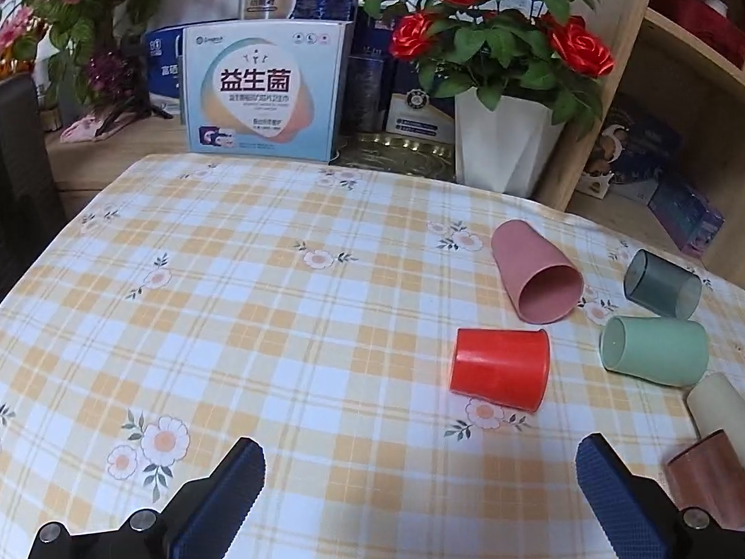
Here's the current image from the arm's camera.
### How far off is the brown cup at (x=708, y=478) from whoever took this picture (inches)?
8.8in

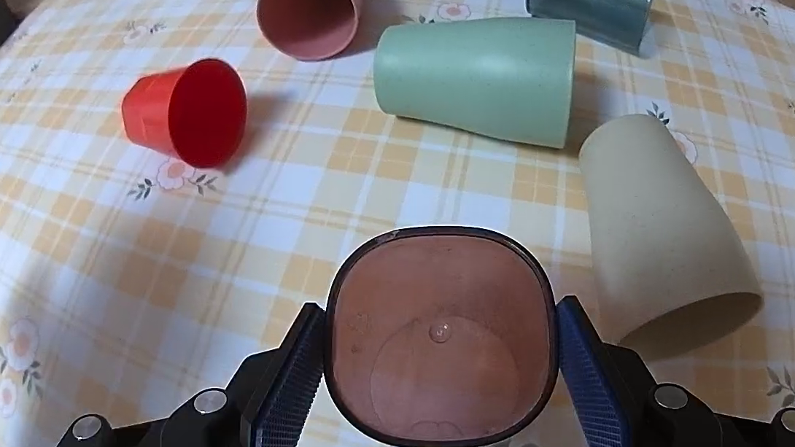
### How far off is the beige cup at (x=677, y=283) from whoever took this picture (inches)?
5.4in

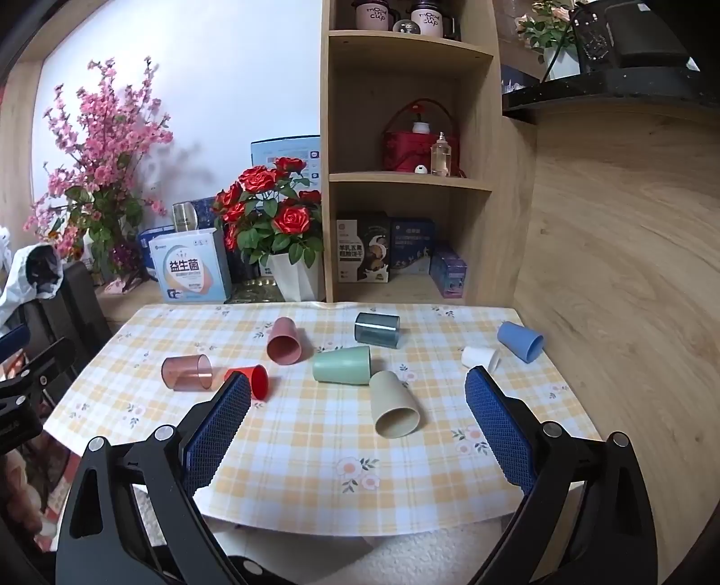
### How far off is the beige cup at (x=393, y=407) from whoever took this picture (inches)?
14.9in

